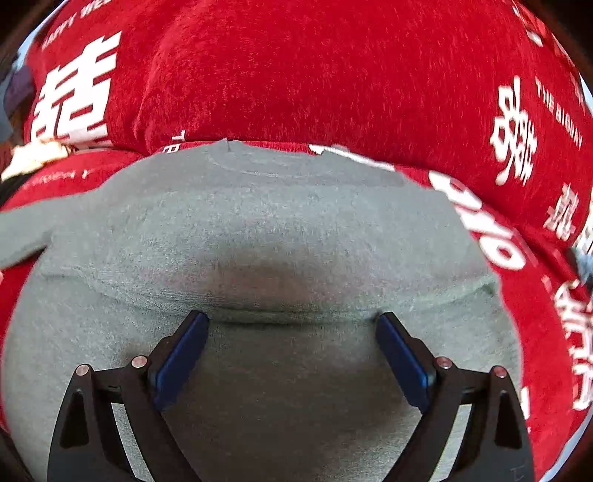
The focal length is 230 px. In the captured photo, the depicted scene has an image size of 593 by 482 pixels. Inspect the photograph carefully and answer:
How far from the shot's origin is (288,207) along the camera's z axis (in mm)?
180

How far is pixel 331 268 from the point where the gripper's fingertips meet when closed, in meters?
0.04

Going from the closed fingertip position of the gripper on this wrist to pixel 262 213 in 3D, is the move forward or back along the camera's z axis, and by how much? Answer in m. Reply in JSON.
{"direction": "forward", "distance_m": 0.044}

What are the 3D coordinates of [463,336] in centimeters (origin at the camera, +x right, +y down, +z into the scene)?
(11.6, 5.6, 11.4)

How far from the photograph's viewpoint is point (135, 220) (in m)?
0.16

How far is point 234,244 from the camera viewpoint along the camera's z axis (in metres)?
0.15

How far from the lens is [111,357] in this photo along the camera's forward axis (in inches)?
3.59

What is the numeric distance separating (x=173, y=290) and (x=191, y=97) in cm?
30.0

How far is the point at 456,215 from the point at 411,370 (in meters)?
0.21

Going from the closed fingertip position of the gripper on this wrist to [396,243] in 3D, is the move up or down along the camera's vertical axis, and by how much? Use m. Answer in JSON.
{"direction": "up", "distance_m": 0.044}

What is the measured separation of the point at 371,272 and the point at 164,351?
0.409ft

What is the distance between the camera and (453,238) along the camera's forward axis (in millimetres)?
172

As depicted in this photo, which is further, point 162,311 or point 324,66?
point 324,66

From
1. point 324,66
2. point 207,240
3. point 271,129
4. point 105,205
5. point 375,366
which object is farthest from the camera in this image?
point 271,129

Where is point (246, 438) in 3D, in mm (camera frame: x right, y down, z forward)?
(-21, 87, 80)

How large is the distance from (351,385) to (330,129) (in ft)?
1.00

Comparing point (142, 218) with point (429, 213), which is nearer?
point (142, 218)

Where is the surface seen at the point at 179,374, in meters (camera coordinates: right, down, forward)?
(-0.046, 0.050, 0.076)

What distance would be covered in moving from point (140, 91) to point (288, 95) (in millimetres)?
266

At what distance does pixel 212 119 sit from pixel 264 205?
0.22m

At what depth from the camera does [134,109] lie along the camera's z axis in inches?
10.70

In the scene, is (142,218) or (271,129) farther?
(271,129)

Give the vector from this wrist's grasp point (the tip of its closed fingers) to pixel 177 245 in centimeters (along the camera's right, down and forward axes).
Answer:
(-8.1, -4.2, 1.7)

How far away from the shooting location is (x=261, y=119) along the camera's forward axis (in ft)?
0.92

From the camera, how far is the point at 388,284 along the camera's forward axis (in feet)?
0.44

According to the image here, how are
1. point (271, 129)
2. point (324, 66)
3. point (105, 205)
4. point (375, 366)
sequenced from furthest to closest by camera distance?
point (271, 129) → point (324, 66) → point (105, 205) → point (375, 366)

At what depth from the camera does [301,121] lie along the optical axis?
0.28 m
